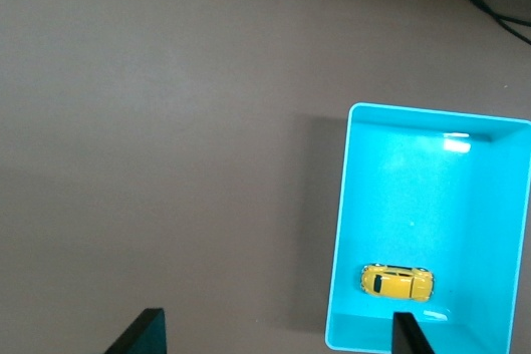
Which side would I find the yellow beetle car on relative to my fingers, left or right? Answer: right
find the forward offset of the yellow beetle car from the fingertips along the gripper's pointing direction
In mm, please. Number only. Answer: 389
